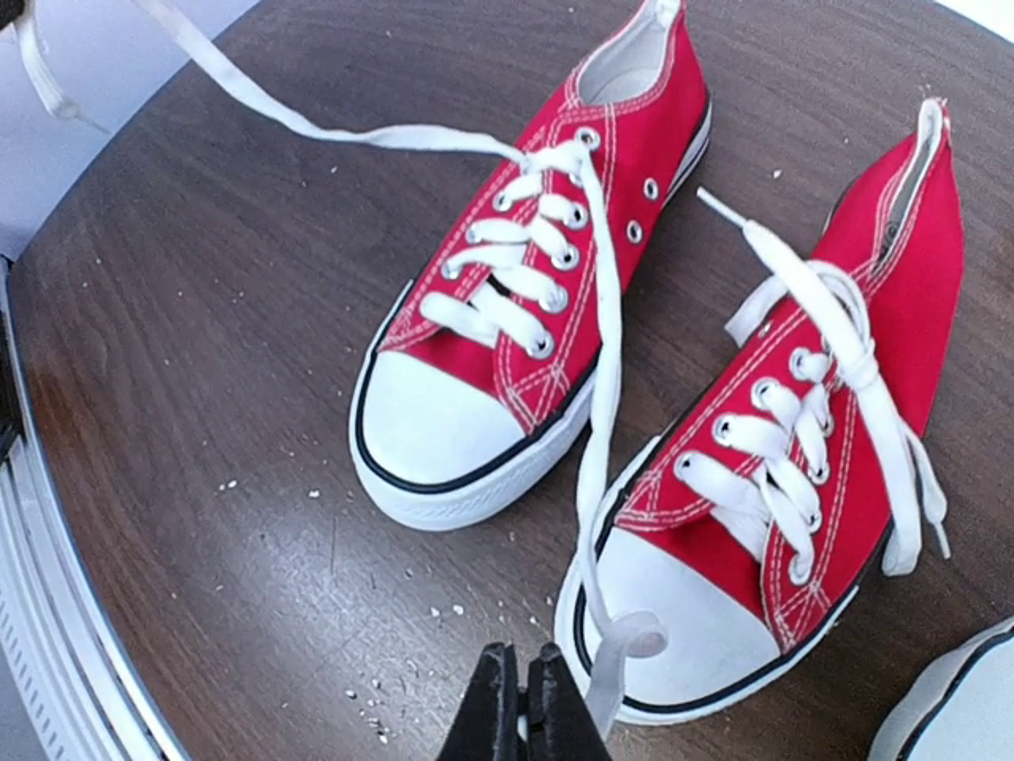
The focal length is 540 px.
Roughly where is the shoe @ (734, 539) relative to the camera, in cm? Use x right, y down, z forward for the axes and give x, y, z.
(6.5, 4.8, 14.6)
In cm, what is the displacement from the camera's optical center to the knot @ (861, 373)? Use the axes x right, y down, z forward.
(10.5, -0.1, 14.0)
